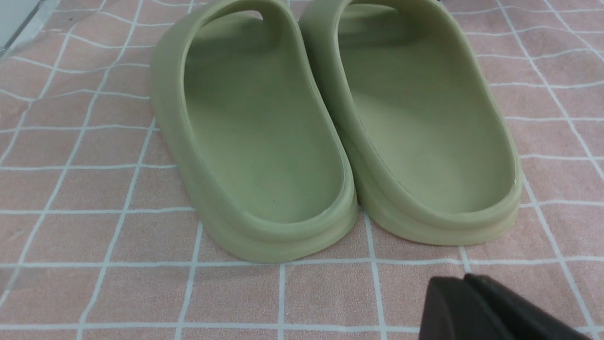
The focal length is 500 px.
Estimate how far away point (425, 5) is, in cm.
31.6
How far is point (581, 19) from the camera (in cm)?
43.3
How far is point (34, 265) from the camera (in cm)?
27.9
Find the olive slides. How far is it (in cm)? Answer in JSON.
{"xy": [329, 123], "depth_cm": 29.2}
